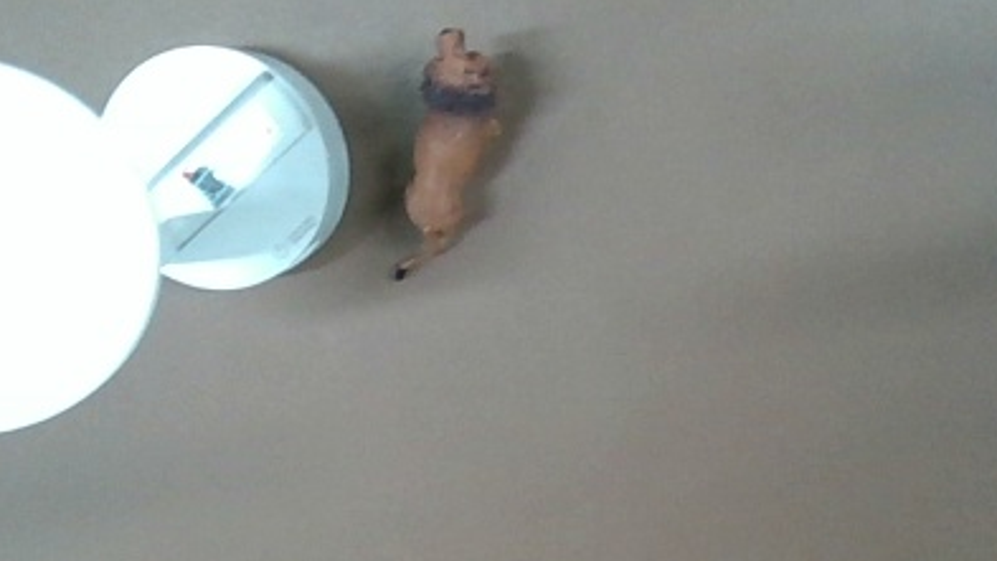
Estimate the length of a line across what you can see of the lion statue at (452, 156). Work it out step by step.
True size: about 3.1 cm
Edge pixels: (414, 151), (482, 161)
Size in pixels = sqrt((482 - 414)^2 + (161 - 151)^2) = 69 px
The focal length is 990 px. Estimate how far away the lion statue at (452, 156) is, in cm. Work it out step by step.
Distance = focal length * true size / size in pixels = 990 * 3.1 / 69 = 44.5 cm
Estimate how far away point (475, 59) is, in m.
0.432
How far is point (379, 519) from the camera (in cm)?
56.4
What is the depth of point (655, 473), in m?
0.543
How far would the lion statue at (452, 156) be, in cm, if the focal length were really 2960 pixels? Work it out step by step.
Distance = focal length * true size / size in pixels = 2960 * 3.1 / 69 = 133.0 cm
